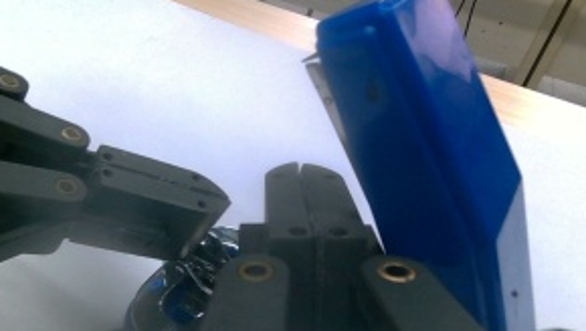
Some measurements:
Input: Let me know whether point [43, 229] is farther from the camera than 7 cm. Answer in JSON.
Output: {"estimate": true}
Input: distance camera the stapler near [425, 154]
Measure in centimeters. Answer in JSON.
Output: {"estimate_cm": 7.1}
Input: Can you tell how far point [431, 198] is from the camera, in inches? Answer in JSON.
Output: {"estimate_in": 2.8}
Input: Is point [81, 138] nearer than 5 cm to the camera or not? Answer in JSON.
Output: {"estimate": false}
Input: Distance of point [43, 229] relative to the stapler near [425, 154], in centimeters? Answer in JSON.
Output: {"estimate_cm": 8.3}
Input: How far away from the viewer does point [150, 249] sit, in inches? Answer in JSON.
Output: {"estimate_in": 4.9}
